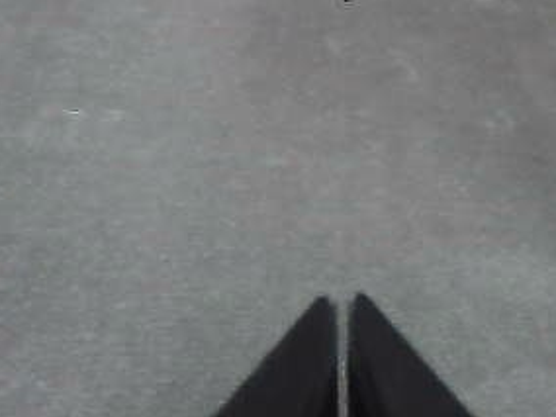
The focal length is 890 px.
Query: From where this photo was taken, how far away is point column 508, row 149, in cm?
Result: 36.4 cm
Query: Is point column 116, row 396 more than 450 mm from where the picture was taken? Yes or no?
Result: no
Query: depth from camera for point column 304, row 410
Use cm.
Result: 9.4 cm
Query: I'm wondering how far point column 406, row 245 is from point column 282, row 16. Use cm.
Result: 17.7 cm
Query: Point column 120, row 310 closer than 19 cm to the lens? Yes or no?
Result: no
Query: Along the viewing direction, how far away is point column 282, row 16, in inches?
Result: 17.6 in
